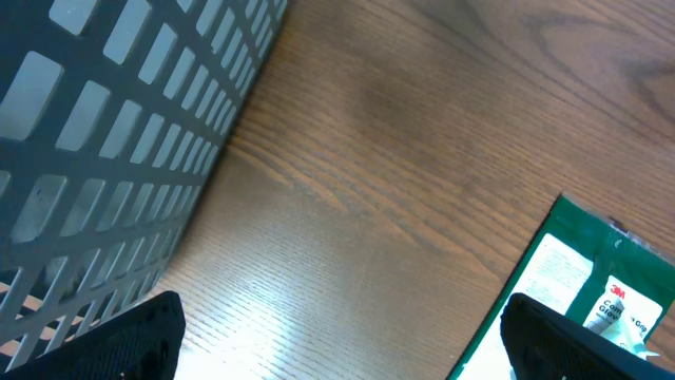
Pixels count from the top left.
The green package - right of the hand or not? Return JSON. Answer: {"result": true}
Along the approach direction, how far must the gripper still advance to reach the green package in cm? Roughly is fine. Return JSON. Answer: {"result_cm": 19}
